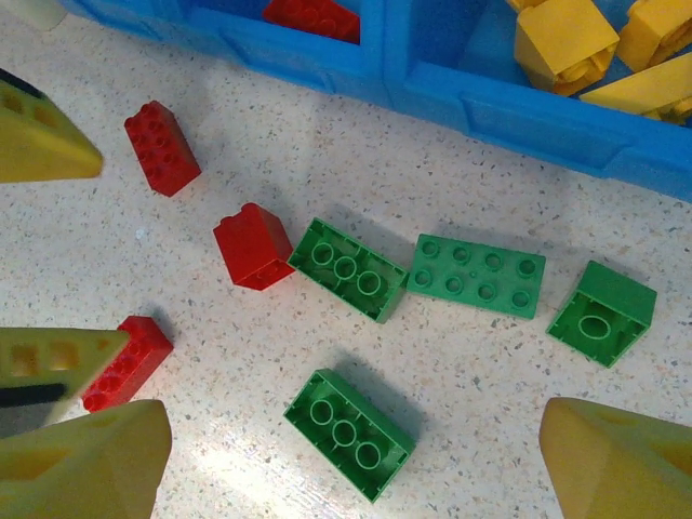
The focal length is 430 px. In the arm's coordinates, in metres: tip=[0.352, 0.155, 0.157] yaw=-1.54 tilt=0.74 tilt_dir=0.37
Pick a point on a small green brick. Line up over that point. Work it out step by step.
Small green brick: at (491, 278)
Spot straight below the gripper: (433, 386)
Gap right in the image ≈ 0.035 m
Gap up in the image ≈ 0.053 m
Image right, in the arm's axes = (cos(yaw), sin(yaw)) = (cos(-1.54), sin(-1.54)) = (0.031, -1.000)
Image up, in the arm's axes = (-sin(yaw), cos(yaw)) = (1.000, 0.031)
Move = gap right × image right + gap up × image up = 0.035 × (0.031, -1.000) + 0.053 × (1.000, 0.031) = (0.054, -0.033) m
New position = tip + move = (0.352, 0.155) + (0.054, -0.033) = (0.406, 0.122) m
Length of the move = √(0.054² + (-0.033)²) = 0.063 m
Lined up before moving (within 0.02 m)? 0.063 ≥ 0.02, so no
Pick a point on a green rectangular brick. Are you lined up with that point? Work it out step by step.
Green rectangular brick: at (361, 442)
Spot straight below the gripper: (433, 386)
Gap right in the image ≈ -0.035 m
Gap up in the image ≈ -0.026 m
Image right, in the arm's axes = (cos(yaw), sin(yaw)) = (cos(-1.54), sin(-1.54)) = (0.031, -1.000)
Image up, in the arm's axes = (-sin(yaw), cos(yaw)) = (1.000, 0.031)
Move = gap right × image right + gap up × image up = -0.035 × (0.031, -1.000) + (-0.026) × (1.000, 0.031) = (-0.027, 0.034) m
New position = tip + move = (0.352, 0.155) + (-0.027, 0.034) = (0.325, 0.189) m
Length of the move = √((-0.027)² + 0.034²) = 0.043 m
Lined up (within 0.02 m)? 0.043 ≥ 0.02, so no
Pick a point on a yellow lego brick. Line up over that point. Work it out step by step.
Yellow lego brick: at (566, 42)
Spot straight below the gripper: (433, 386)
Gap right in the image ≈ 0.079 m
Gap up in the image ≈ 0.163 m
Image right, in the arm's axes = (cos(yaw), sin(yaw)) = (cos(-1.54), sin(-1.54)) = (0.031, -1.000)
Image up, in the arm's axes = (-sin(yaw), cos(yaw)) = (1.000, 0.031)
Move = gap right × image right + gap up × image up = 0.079 × (0.031, -1.000) + 0.163 × (1.000, 0.031) = (0.165, -0.074) m
New position = tip + move = (0.352, 0.155) + (0.165, -0.074) = (0.517, 0.081) m
Length of the move = √(0.165² + (-0.074)²) = 0.181 m
Lined up before moving (within 0.02 m)? 0.181 ≥ 0.02, so no
